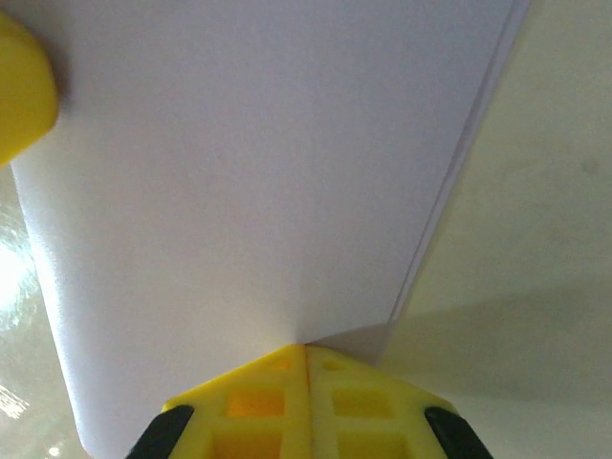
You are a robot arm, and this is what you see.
what is distance of the spot at (311, 94) to the camera
Answer: The depth is 0.062m.
What distance is the spot at (304, 193) from the camera at?
Answer: About 0.071m from the camera.
Could you check which is nearer to the camera, the spot at (56, 129) or the spot at (155, 362)?
Answer: Pretty sure it's the spot at (56, 129).
is the spot at (552, 435) closer than 0.06m to the camera
(Y/N)
Answer: N
